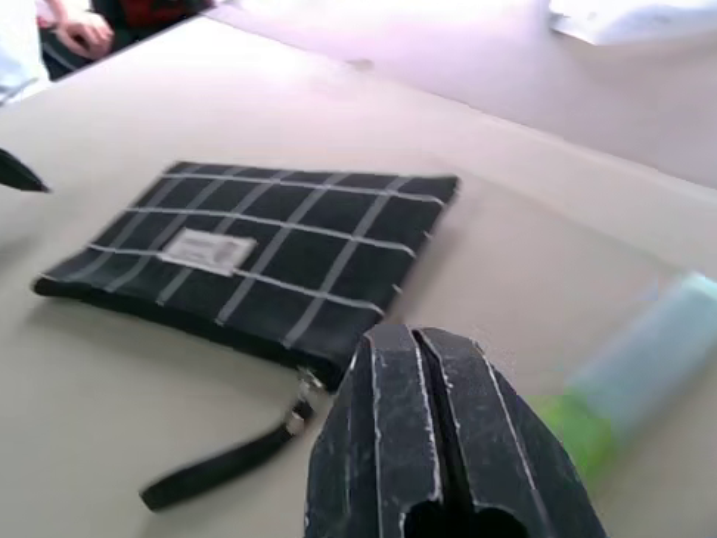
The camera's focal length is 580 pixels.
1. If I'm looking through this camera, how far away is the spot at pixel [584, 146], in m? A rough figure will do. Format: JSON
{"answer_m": 0.31}
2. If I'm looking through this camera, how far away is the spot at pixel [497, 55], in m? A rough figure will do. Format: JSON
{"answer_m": 0.42}
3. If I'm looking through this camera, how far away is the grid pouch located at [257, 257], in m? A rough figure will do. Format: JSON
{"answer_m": 0.29}
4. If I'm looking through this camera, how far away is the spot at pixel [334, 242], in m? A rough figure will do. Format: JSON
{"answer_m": 0.28}
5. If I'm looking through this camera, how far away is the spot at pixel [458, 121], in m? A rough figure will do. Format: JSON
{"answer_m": 0.37}
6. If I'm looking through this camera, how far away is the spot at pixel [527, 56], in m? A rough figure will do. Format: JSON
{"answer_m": 0.40}
